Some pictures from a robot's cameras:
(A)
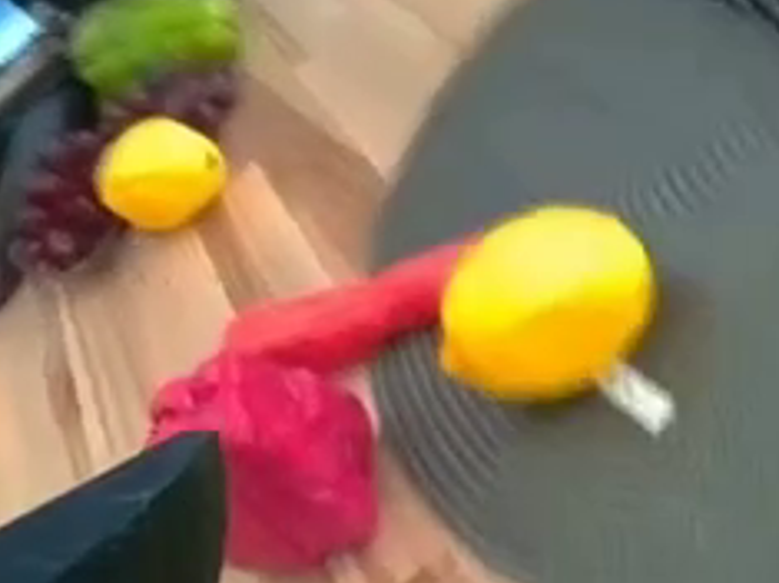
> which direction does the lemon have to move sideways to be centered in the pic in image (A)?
left
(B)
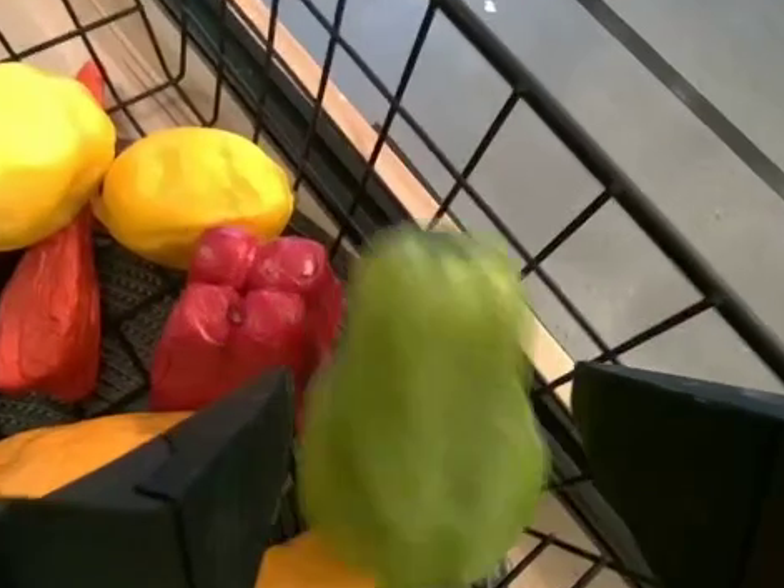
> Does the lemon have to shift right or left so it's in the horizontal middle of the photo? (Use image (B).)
right
